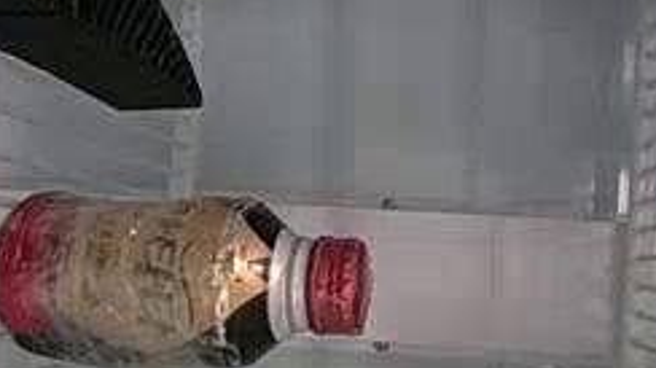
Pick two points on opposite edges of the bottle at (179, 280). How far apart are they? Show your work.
Actual size ~ 5.8 cm
Edge pixels: (178, 365), (181, 201)
Size in pixels = sqrt((181 - 178)**2 + (365 - 201)**2) = 164 px
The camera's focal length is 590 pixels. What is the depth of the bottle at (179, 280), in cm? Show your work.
Distance from the camera = focal length * actual size / size in pixels = 590 * 5.8 / 164 = 20.9 cm
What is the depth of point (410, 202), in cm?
37.8
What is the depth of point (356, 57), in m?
0.378
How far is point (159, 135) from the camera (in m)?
0.357
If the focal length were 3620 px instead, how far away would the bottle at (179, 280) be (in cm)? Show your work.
Distance from the camera = focal length * actual size / size in pixels = 3620 * 5.8 / 164 = 128.0 cm
